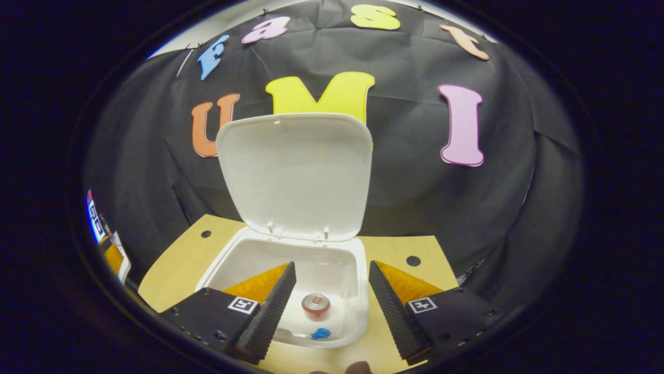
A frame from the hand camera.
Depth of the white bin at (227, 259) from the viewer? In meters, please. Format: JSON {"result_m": 0.177}
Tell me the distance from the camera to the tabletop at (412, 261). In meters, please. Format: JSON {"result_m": 0.472}
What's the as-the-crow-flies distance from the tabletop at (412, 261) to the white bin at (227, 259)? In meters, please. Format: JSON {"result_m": 0.537}
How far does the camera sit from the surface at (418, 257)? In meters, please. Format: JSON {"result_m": 0.486}
